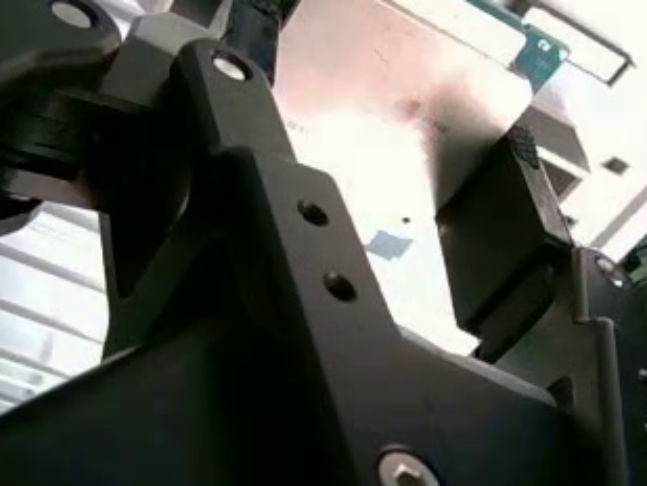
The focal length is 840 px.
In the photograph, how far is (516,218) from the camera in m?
0.141

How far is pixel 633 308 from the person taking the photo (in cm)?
12.0

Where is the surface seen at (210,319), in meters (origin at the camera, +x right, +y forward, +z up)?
(-0.012, 0.085, -0.008)

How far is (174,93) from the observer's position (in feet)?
0.359

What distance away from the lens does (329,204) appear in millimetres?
95

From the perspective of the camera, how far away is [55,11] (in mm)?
105

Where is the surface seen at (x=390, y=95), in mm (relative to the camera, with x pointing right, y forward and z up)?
(12, 144, 25)

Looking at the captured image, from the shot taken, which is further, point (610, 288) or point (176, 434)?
point (610, 288)

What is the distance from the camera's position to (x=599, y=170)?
1.355ft

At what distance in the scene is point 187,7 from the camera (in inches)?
12.77

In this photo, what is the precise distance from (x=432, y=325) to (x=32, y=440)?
0.429 metres

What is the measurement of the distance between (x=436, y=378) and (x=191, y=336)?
2.9 centimetres

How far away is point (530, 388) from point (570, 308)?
0.022m

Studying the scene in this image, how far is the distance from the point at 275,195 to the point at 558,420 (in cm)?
4.3

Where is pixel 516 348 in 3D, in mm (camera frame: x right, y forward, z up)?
(29, 128, -16)

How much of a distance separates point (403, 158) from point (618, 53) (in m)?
0.244

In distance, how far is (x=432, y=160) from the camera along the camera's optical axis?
0.497 ft

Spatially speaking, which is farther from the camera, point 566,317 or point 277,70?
point 277,70

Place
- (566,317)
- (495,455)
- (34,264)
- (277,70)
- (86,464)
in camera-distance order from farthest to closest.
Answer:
(34,264) → (277,70) → (566,317) → (495,455) → (86,464)

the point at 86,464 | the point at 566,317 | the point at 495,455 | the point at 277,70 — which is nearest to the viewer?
the point at 86,464

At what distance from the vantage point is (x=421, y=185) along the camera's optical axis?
154mm

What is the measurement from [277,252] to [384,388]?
0.017 meters
